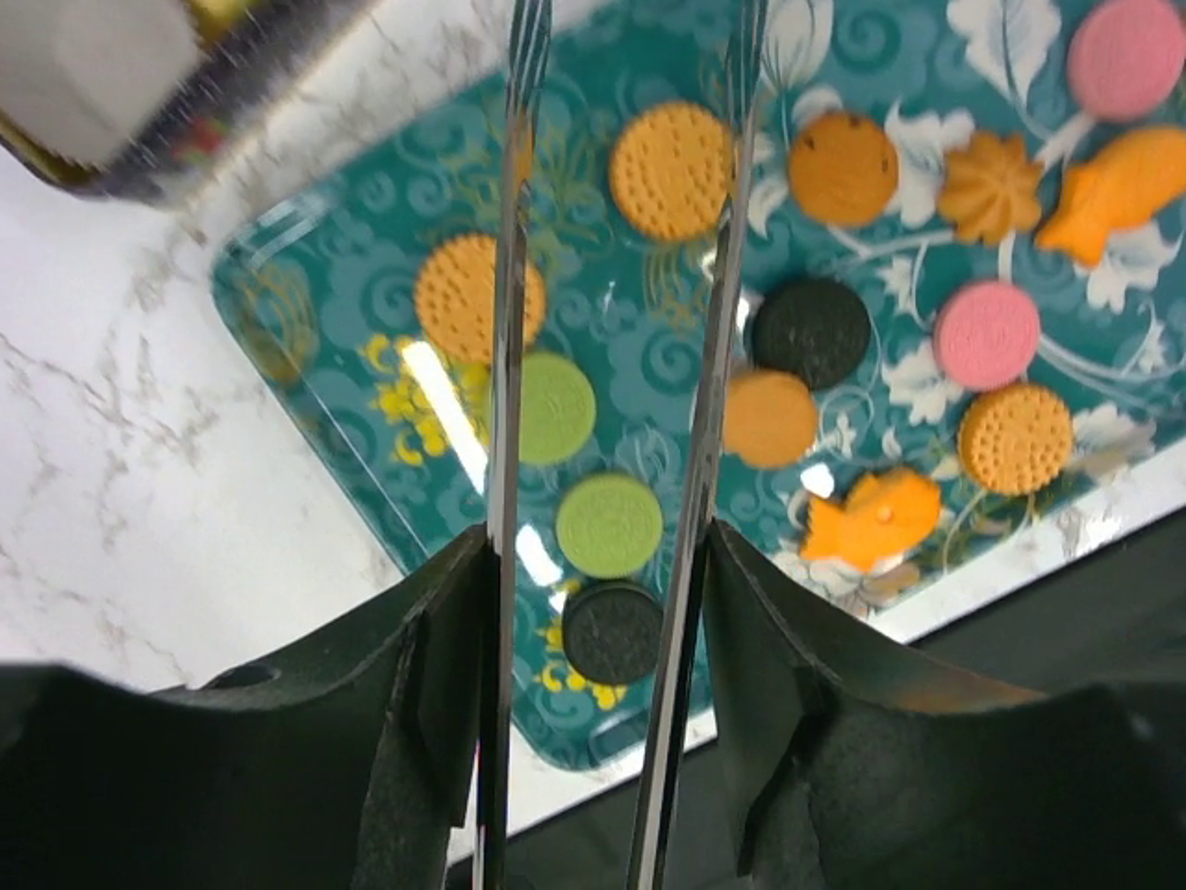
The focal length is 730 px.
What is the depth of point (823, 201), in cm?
27.8
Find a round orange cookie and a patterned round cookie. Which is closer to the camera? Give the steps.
Round orange cookie: pixel (1014, 431), depth ~ 30.2 cm
Patterned round cookie: pixel (669, 162), depth ~ 26.6 cm
Comparison: 26.6 < 30.2
Closer to the camera: patterned round cookie
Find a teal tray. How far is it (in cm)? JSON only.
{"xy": [315, 279], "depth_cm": 27.7}
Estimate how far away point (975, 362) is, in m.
0.298
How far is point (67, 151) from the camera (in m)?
0.234
